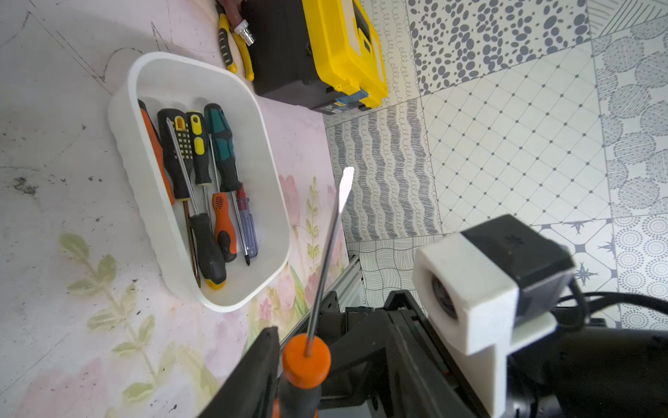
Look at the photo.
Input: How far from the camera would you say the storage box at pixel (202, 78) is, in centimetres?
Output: 27.5 cm
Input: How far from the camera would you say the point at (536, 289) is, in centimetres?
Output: 8.4 cm
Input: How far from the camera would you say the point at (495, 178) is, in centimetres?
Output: 60.4 cm
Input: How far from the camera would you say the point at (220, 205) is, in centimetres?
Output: 30.8 cm
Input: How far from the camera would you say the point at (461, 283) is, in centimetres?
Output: 8.6 cm
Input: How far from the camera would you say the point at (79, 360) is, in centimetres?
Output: 19.6 cm
